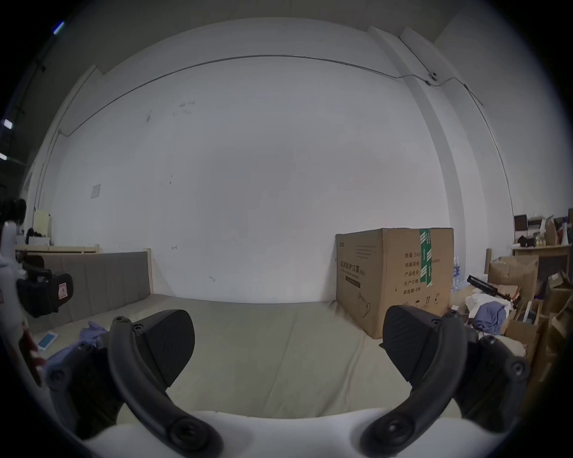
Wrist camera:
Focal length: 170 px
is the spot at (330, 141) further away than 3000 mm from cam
No.
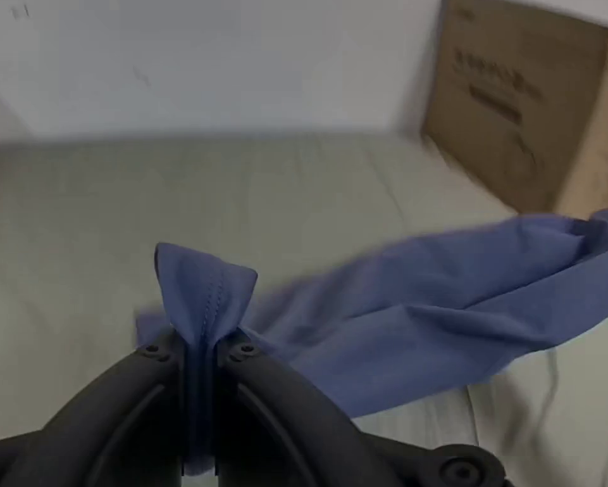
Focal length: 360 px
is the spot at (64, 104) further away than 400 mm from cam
Yes.
